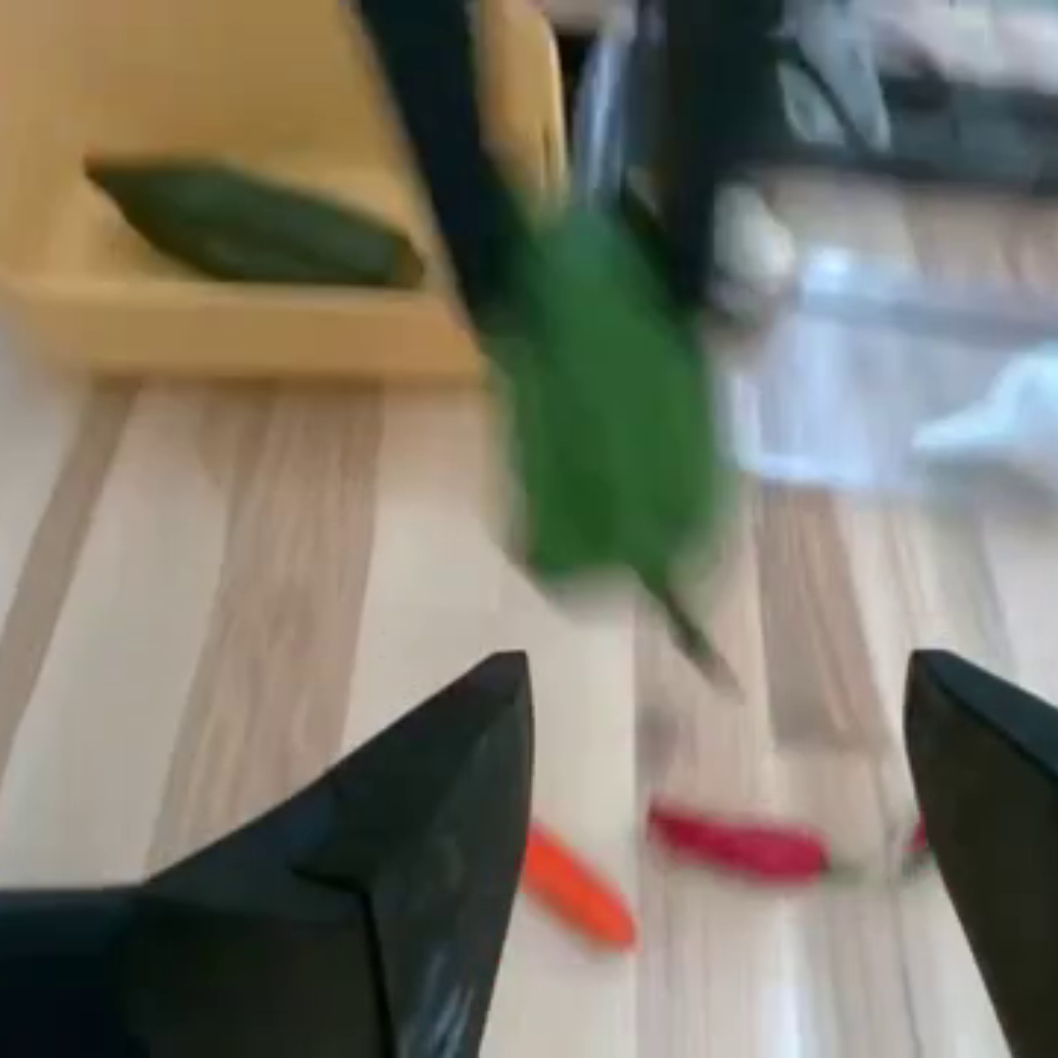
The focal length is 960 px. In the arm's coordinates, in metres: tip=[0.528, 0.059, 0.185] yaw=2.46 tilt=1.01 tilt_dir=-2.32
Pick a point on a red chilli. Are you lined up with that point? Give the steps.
Red chilli: pixel (759, 850)
Where the gripper would land if it went straight down: (593, 1012)
Error right in the image ≈ 0.045 m
Error up in the image ≈ 0.042 m
Image right, in the arm's axes = (cos(yaw), sin(yaw)) = (cos(2.46), sin(2.46)) = (-0.777, 0.630)
Image up, in the arm's axes = (-sin(yaw), cos(yaw)) = (-0.630, -0.777)
Move = error right * image right + error up * image up = 0.045 * (-0.777, 0.630) + 0.042 * (-0.630, -0.777) = (-0.061, -0.004) m
Target = tip + move = (0.528, 0.059) + (-0.061, -0.004) = (0.467, 0.055) m
Length of the move = sqrt((-0.061)^2 + (-0.004)^2) = 0.061 m
Lined up (within 0.02 m)? 0.061 >= 0.02, so no
